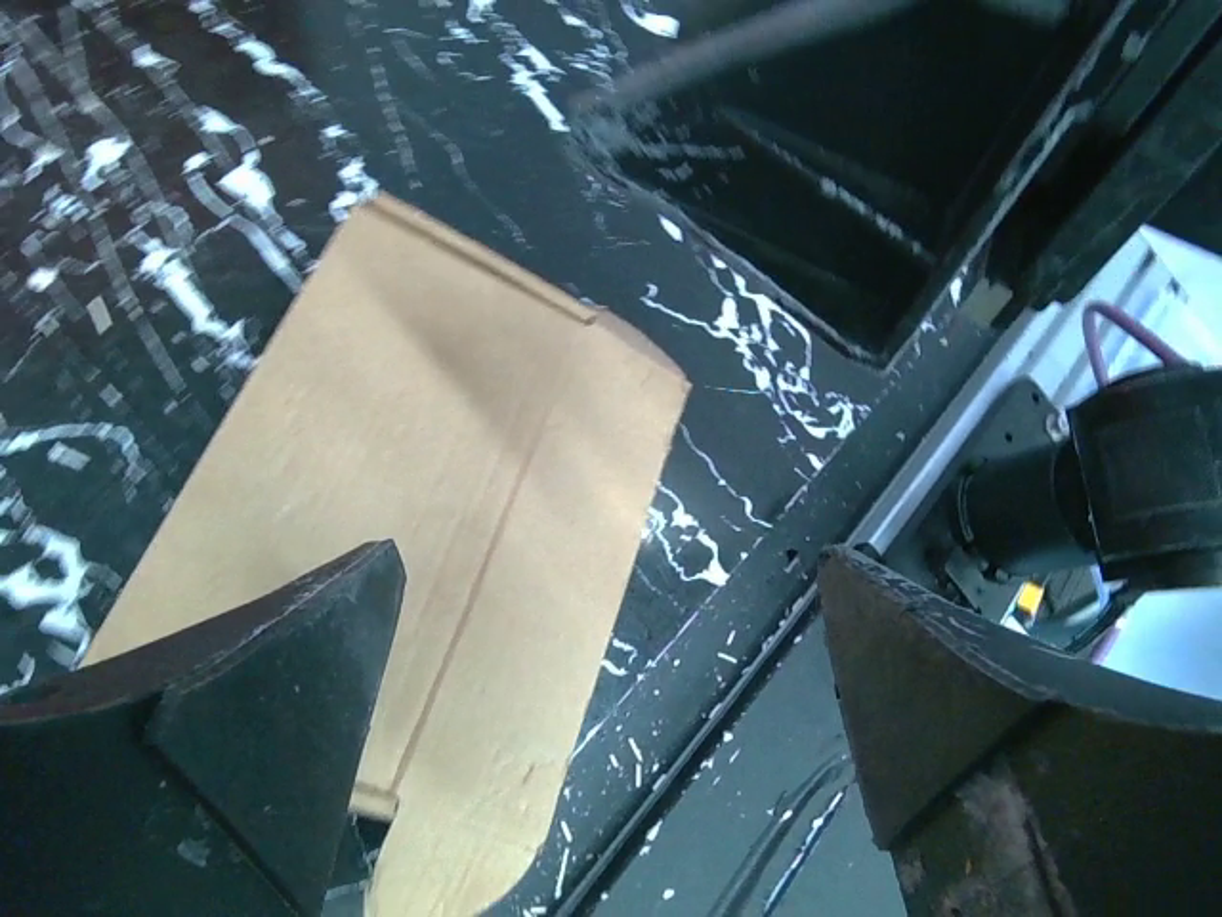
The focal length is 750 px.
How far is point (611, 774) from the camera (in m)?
0.309
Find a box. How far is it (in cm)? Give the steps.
Position in the image: (440, 402)
Edges: (211, 446), (594, 672)
Size in pixels = sqrt((594 - 211)**2 + (672 - 446)**2) = 445 px
Actual size ~ 13.9 cm
Distance from the camera = focal length * actual size / size in pixels = 750 * 13.9 / 445 = 23.4 cm
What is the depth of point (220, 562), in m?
0.211
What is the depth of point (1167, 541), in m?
0.280
